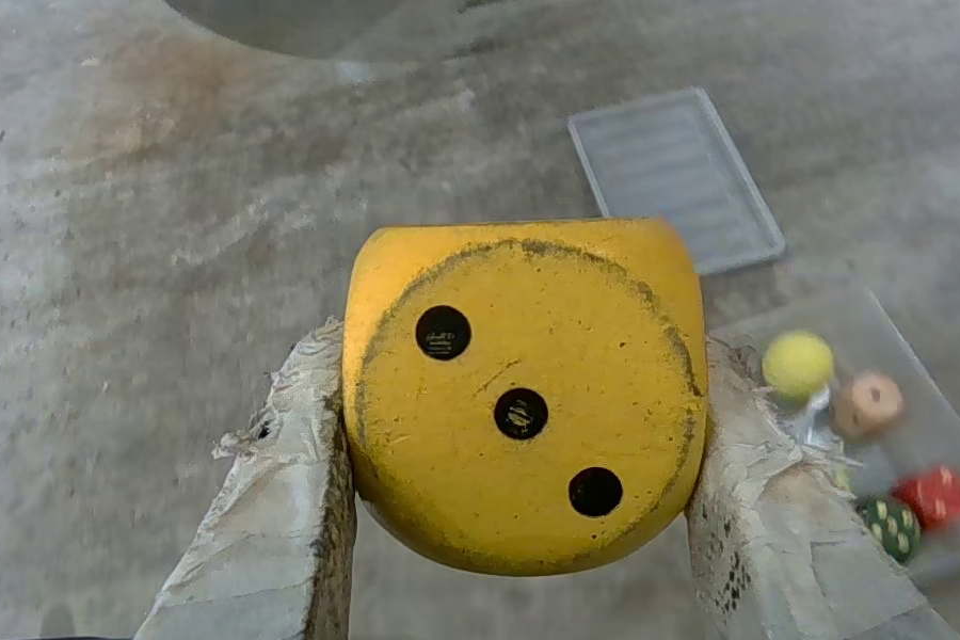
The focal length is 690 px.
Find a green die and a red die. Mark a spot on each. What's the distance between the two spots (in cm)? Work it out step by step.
Green die: at (886, 515), depth: about 59.1 cm
Red die: at (934, 492), depth: about 59.8 cm
Difference in the image plane: about 5.1 cm
Depth difference = 59.8 - 59.1 = 0.7 cm
Distance = sqrt(difference in the image plane^2 + depth difference^2) = sqrt(5.1^2 + 0.7^2) = 5.1 cm
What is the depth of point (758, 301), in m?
0.75
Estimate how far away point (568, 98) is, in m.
0.90
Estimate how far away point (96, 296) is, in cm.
84.0
